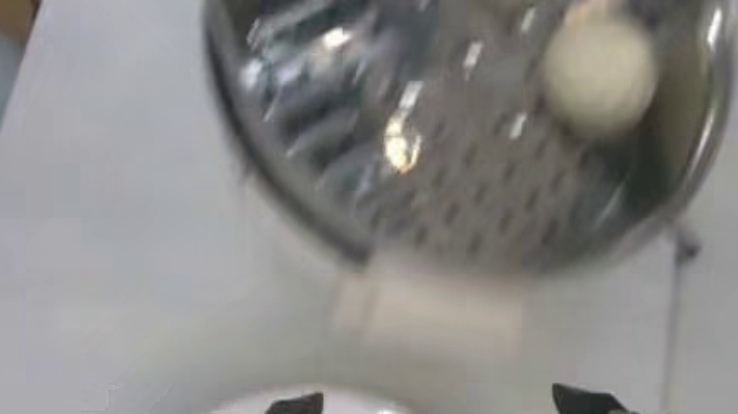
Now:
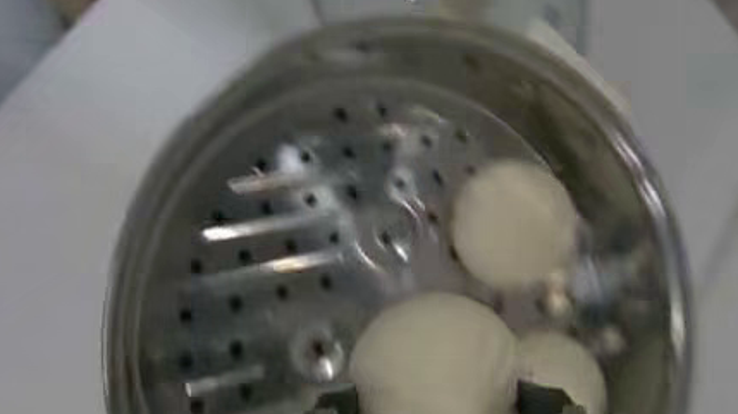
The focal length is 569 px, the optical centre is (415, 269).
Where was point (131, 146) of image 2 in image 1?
[150, 47]
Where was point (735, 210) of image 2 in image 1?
out of view
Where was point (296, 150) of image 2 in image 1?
out of view
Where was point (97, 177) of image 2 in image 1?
[133, 83]
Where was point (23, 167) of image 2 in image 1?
[68, 95]
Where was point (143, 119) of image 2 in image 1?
[149, 20]
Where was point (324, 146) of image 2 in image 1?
out of view
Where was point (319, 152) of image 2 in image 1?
out of view
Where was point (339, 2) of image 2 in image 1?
out of view
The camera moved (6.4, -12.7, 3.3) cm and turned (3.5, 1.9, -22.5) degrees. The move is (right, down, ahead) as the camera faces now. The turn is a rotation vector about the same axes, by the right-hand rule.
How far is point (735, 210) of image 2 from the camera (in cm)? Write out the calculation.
Same point in image 1: out of view, so can't triangulate
Depth ≈ 63.3 cm
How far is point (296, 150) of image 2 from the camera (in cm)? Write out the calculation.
Same point in image 1: out of view, so can't triangulate
Depth ≈ 30.9 cm
